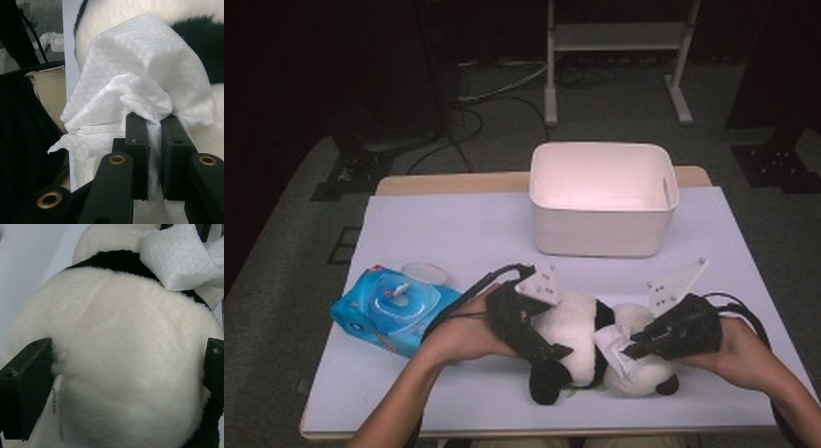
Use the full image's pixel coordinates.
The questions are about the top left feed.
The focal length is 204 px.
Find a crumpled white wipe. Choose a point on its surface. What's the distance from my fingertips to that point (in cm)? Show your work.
Where the fingertips would meet: at (145, 123), depth: about 11.2 cm
Crumpled white wipe: at (141, 79), depth: about 9.2 cm
Forward = object depth - fingertip depth = 9.2 - 11.2 = -2.0 cm
Right of the fingertips: about -0.3 cm
Down from the fingertips: about -2.1 cm
Total distance = sqrt(forward^2 + right^2 + down^2) = sqrt((-2.0)^2 + (-0.3)^2 + (-2.1)^2) = 2.9 cm
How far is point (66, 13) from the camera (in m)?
0.28
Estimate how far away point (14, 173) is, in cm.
27.6
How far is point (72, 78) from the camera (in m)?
0.24
